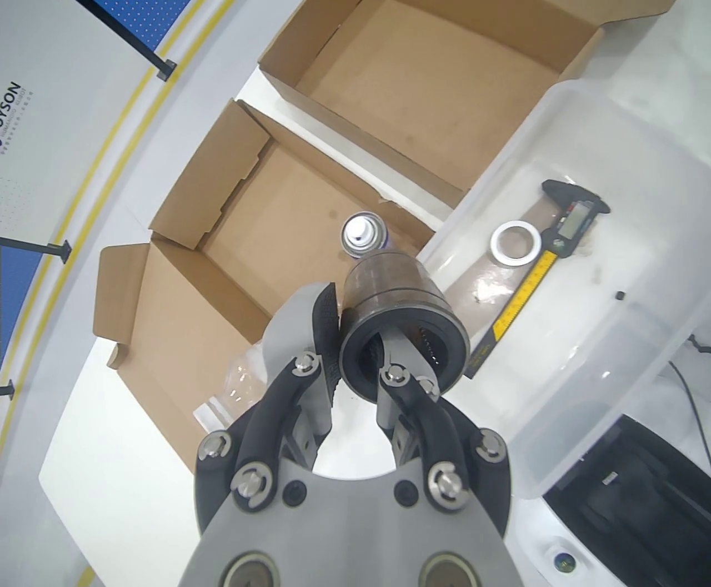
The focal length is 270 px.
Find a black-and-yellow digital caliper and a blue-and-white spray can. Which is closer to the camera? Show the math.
Black-and-yellow digital caliper: at (533, 283), depth ≈ 27.7 cm
Blue-and-white spray can: at (362, 230), depth ≈ 22.4 cm
Depths: 22.4 < 27.7
Answer: blue-and-white spray can
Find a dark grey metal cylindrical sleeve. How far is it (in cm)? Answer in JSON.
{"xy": [397, 312], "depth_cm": 11.0}
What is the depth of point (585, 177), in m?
0.270
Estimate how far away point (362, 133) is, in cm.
28.1
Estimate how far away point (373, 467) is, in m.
0.327
